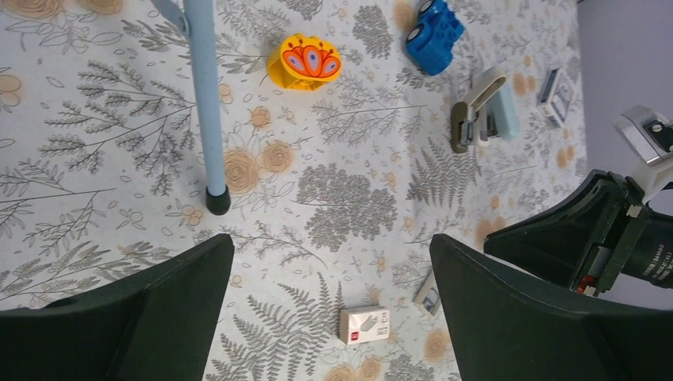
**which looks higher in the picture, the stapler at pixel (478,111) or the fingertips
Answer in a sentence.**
The stapler at pixel (478,111) is higher in the picture.

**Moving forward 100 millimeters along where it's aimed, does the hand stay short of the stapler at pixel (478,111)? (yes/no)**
Yes.

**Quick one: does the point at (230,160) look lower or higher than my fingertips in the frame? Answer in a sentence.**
The point at (230,160) is higher in the frame.

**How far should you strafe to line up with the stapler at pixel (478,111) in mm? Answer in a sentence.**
The off-center distance of the stapler at pixel (478,111) from the gripper centerline is 195 millimeters right.

